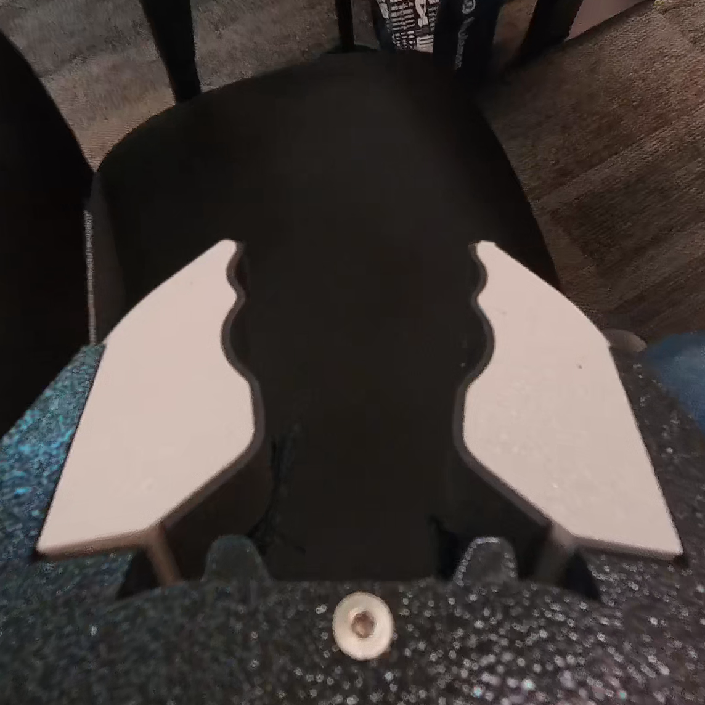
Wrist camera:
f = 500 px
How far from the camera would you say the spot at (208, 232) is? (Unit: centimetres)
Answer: Depth: 48.5 centimetres.
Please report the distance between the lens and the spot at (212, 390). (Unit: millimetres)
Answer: Approximately 83 millimetres.
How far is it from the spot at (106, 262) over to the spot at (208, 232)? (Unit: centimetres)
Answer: Estimated: 12.7 centimetres.
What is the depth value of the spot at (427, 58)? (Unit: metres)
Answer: Its depth is about 0.506 metres.
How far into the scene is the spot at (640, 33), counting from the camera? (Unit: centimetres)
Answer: Around 99.8 centimetres.
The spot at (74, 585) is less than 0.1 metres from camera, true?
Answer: yes
